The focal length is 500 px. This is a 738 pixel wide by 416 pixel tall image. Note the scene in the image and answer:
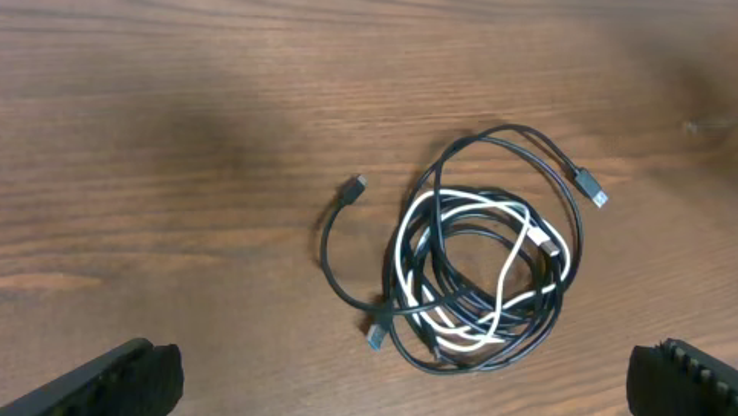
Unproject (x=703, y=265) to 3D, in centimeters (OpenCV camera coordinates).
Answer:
(31.5, 5.4, 44.3)

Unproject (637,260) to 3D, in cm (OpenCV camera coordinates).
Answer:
(24.2, 4.8, 42.8)

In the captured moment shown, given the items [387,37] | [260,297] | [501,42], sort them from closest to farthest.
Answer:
[260,297], [387,37], [501,42]

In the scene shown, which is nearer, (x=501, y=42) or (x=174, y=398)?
(x=174, y=398)

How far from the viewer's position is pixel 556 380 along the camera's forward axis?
1.227 feet

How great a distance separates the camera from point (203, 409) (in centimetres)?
32.0

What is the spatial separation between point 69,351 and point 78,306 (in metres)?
0.03

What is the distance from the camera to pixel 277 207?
0.38m

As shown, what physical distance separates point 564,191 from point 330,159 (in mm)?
208

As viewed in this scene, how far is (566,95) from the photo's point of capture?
479mm

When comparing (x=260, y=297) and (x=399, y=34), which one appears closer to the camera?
(x=260, y=297)

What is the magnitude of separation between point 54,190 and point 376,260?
8.82 inches

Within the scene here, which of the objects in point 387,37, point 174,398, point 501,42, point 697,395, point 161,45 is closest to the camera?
point 697,395

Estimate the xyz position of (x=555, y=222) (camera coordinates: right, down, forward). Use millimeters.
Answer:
(163, 13, 424)

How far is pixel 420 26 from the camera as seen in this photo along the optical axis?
0.47 meters

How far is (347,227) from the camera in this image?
38.2cm

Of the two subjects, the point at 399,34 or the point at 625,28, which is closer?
the point at 399,34

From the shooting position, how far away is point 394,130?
0.42m

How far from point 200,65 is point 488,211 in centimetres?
26.1

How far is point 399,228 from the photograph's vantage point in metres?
0.36

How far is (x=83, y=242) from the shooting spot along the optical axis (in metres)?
0.34

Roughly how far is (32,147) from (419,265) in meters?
0.28

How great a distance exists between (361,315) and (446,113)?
0.638 feet
